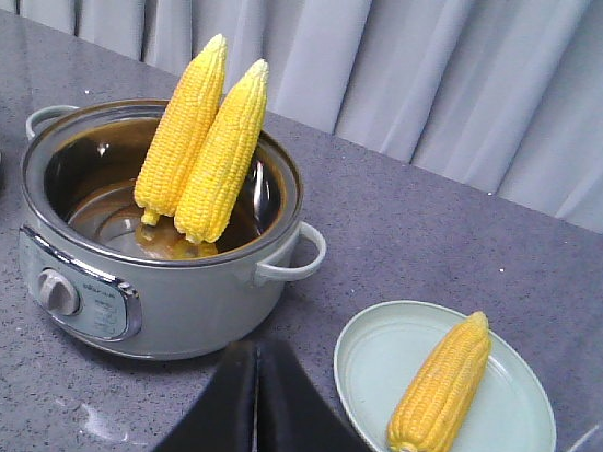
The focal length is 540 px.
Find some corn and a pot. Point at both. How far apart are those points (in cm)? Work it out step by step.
Corn: pixel (429, 415), depth: about 42.8 cm
Pot: pixel (137, 292), depth: about 39.7 cm
Difference across the image: about 24.4 cm
Depth difference = 42.8 - 39.7 = 3.1 cm
Total distance = sqrt(difference across the image^2 + depth difference^2) = sqrt(24.4^2 + 3.1^2) = 24.6 cm
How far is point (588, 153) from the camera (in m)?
0.71
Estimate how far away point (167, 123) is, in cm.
50.5
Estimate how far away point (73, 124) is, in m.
0.49
